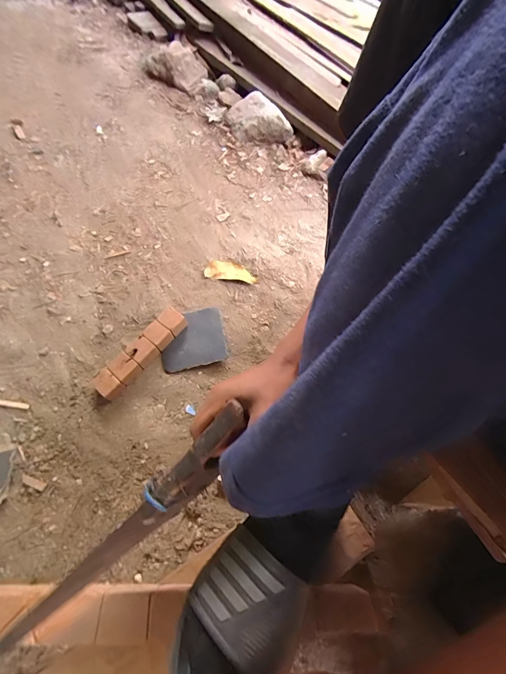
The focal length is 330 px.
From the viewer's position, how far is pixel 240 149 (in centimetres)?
87.2

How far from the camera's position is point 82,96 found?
947 millimetres

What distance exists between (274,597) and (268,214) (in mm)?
695

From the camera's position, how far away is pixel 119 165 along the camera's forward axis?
81.9cm

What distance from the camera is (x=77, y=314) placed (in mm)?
629

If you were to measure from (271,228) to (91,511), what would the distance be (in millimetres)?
618

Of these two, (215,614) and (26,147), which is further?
(26,147)

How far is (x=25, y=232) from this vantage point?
0.719 meters

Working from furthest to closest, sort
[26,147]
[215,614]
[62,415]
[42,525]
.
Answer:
[26,147], [62,415], [42,525], [215,614]

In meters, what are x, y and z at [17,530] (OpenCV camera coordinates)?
(-0.327, 0.269, 0.465)

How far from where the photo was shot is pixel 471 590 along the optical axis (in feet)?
1.355

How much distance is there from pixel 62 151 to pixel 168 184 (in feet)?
0.980

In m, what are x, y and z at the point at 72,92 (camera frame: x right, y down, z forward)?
(-0.515, -0.700, 0.956)

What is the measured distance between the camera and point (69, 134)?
867mm

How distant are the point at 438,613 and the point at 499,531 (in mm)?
146

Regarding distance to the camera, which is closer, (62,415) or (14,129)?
(62,415)

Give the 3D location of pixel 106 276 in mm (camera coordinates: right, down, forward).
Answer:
(-295, -122, 675)

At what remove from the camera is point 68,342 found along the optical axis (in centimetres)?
61.1

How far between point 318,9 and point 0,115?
1114 mm

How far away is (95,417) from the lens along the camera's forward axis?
551 mm

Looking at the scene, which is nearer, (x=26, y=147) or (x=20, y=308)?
(x=20, y=308)

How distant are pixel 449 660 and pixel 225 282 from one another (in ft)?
1.899

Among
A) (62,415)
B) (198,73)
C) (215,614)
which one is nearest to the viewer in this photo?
(215,614)
